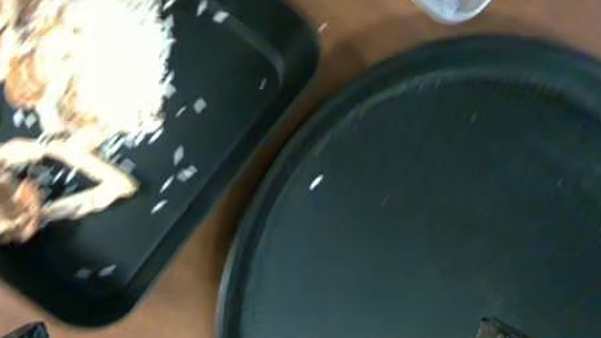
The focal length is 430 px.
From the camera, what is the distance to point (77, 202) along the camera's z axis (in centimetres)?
21.3

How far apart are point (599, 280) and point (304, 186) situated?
0.215 metres

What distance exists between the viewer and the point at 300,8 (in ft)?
0.880

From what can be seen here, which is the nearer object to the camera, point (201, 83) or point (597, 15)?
point (201, 83)

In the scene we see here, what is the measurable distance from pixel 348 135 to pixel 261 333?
12.5cm

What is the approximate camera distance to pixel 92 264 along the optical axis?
0.216 meters

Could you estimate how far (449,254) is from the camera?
27.3 cm

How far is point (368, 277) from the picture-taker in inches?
10.11

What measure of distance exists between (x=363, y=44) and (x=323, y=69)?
3.2cm

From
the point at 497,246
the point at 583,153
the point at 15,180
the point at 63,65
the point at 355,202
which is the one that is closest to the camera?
the point at 15,180

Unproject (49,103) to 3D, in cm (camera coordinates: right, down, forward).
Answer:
(-13.0, -3.4, 21.6)

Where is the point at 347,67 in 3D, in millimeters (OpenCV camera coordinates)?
(28, -62, 272)

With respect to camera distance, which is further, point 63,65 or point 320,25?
point 320,25

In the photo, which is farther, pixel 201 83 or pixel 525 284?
pixel 525 284

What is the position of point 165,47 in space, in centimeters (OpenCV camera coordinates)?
(-7.5, -6.8, 24.0)

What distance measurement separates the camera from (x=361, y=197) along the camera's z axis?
0.856ft

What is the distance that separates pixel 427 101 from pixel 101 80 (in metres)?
0.192

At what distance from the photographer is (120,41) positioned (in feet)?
0.761

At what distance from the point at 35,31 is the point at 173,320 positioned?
17.0 centimetres

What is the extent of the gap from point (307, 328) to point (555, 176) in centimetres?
19.5

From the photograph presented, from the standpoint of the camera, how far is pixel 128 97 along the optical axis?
0.230 m

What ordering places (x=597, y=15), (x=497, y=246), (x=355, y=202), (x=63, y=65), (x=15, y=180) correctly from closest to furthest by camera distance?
(x=15, y=180) → (x=63, y=65) → (x=355, y=202) → (x=497, y=246) → (x=597, y=15)

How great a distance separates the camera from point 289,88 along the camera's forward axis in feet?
0.819
